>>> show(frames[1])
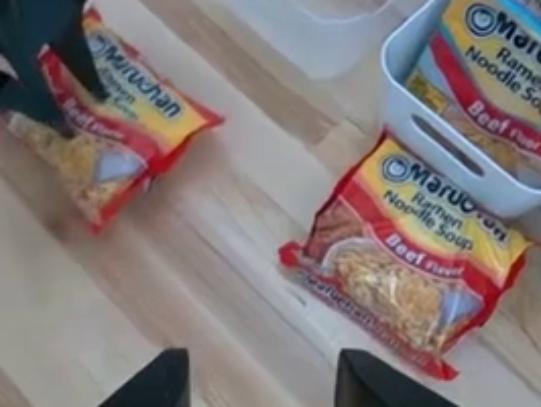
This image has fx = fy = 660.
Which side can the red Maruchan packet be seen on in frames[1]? Right.
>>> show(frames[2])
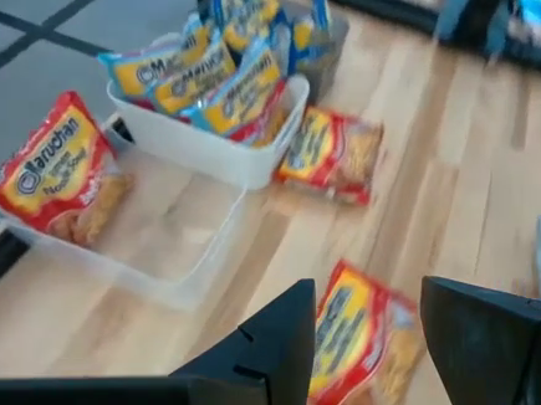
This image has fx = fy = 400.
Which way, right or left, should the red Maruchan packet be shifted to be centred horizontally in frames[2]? Right.
